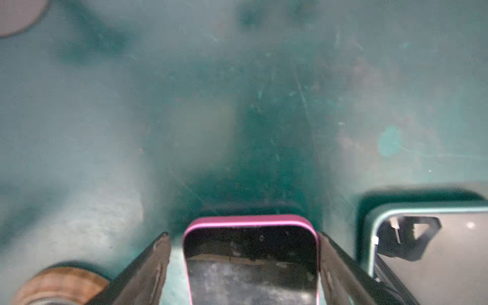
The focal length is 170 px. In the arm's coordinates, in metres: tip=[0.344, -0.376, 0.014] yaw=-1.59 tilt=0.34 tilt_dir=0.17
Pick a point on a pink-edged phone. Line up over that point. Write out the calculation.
Pink-edged phone: pixel (251, 263)
Where the gripper would land: (239, 246)
Gap right in the image ≈ 0.007 m
Gap up in the image ≈ -0.008 m
Image right, in the arm's axes = (cos(yaw), sin(yaw)) = (cos(-1.59), sin(-1.59)) = (-0.019, -1.000)
Image up, in the arm's axes = (-sin(yaw), cos(yaw)) = (1.000, -0.019)
Move = gap right × image right + gap up × image up = 0.007 × (-0.019, -1.000) + (-0.008) × (1.000, -0.019) = (-0.008, -0.007) m
Target = tip + move = (0.344, -0.376) + (-0.008, -0.007) = (0.336, -0.383) m
Length of the move = √((-0.008)² + (-0.007)²) = 0.011 m
Lined up before the move (within 0.02 m)? 0.011 < 0.02, so yes
